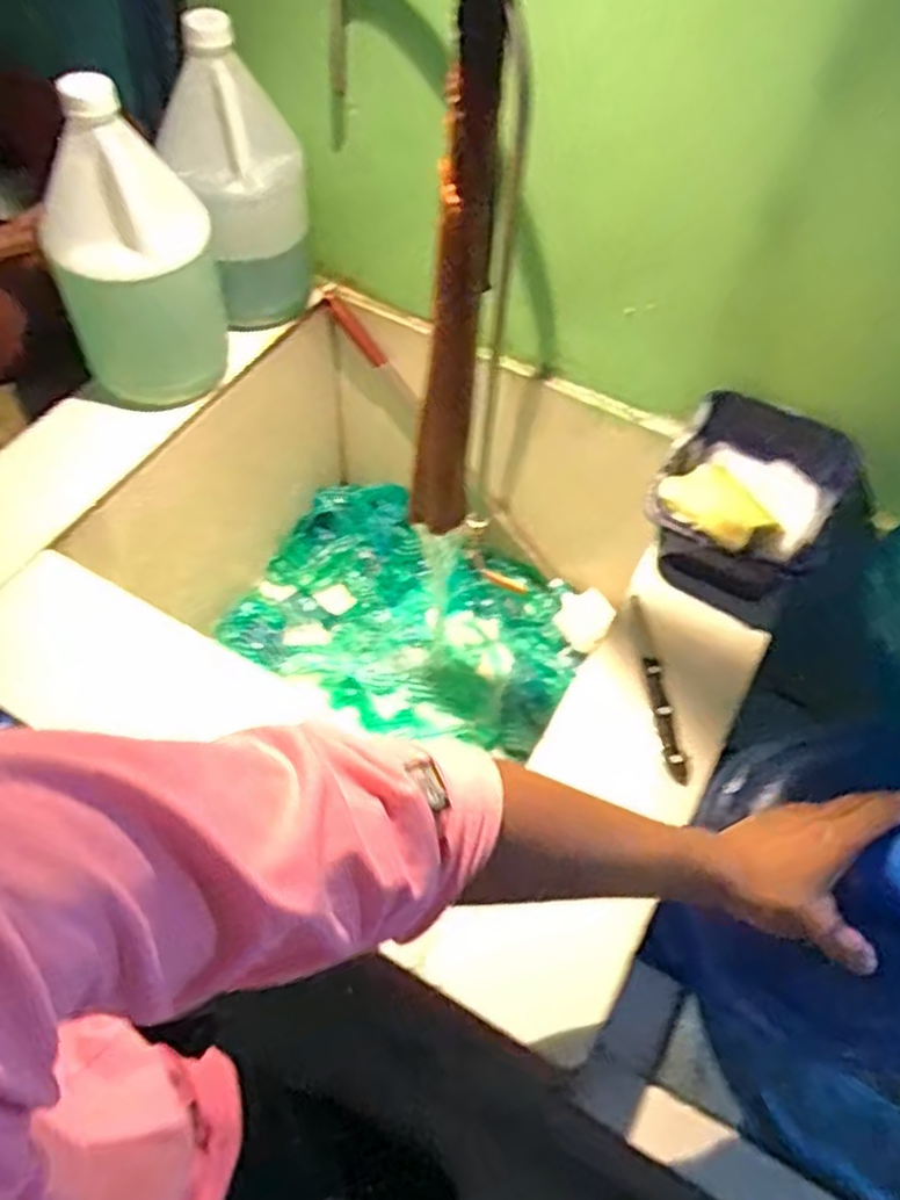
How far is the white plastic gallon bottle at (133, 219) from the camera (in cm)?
78.7
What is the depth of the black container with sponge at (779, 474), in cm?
79.3
